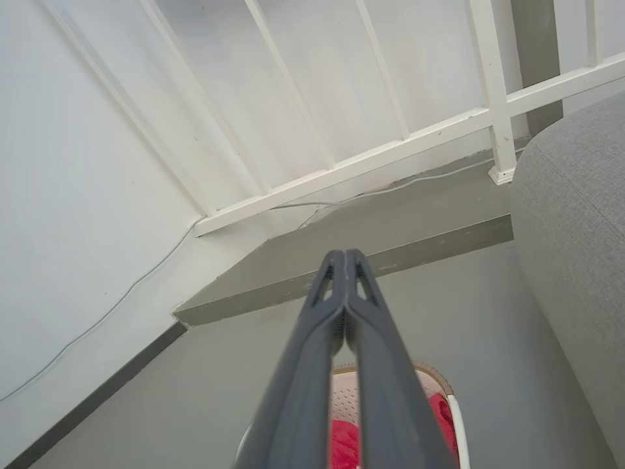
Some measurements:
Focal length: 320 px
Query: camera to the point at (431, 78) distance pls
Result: The camera is separated from the point at (431, 78) by 83.4 centimeters.
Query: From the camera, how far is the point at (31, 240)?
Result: Seen from the camera, the point at (31, 240) lies at a depth of 74.8 centimeters.
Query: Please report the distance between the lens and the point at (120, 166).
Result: The point at (120, 166) appears at a camera distance of 81.0 centimeters.
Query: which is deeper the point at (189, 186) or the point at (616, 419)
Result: Given the point at (189, 186) and the point at (616, 419), the farther one from the lens is the point at (189, 186).
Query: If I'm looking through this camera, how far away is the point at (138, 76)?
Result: In this image, the depth of the point at (138, 76) is roughly 79.0 centimeters.
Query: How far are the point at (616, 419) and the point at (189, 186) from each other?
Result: From the point at (616, 419) to the point at (189, 186) it is 90.5 centimeters.
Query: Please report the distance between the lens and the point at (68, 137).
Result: The point at (68, 137) sits 74.5 centimeters from the camera.
